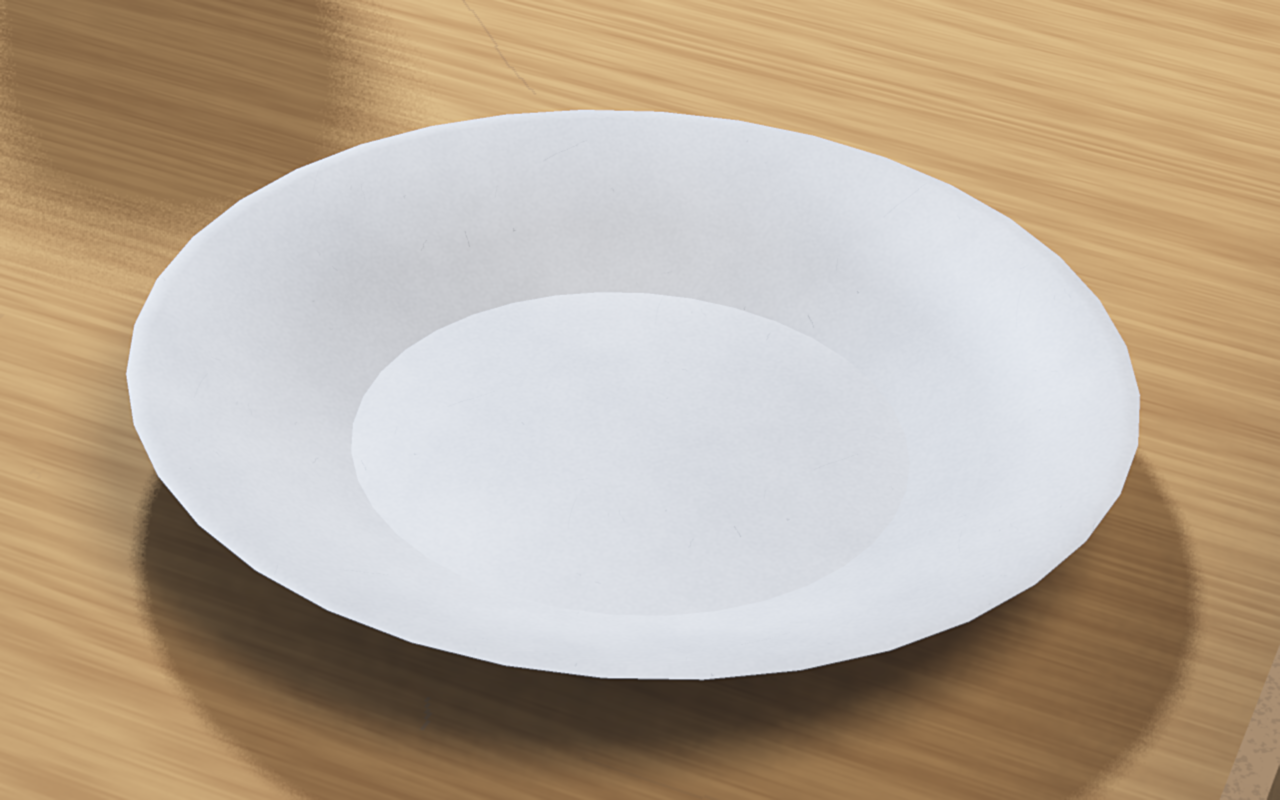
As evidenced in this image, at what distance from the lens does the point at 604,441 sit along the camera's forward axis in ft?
1.842

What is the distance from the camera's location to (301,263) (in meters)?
0.583

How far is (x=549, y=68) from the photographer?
0.674 metres

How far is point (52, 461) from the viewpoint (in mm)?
556

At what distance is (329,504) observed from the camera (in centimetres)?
53.7

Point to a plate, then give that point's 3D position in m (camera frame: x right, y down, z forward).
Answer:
(633,394), at (-0.001, -0.001, 0.573)

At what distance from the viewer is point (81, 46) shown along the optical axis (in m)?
0.673

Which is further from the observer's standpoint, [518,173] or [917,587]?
[518,173]

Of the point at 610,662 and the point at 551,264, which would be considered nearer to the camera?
the point at 610,662

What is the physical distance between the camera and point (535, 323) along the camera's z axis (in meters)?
0.590

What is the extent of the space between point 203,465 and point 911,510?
0.114m

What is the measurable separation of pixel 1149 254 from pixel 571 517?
5.59 inches

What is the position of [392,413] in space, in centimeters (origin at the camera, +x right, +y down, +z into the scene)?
(-4.1, 0.2, 56.5)

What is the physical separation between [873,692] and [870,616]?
1.5 centimetres

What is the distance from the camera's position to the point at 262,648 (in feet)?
1.702

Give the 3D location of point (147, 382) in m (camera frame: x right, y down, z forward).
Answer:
(-0.079, -0.003, 0.540)

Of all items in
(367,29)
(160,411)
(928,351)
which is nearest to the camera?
(160,411)

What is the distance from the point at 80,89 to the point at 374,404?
0.127m
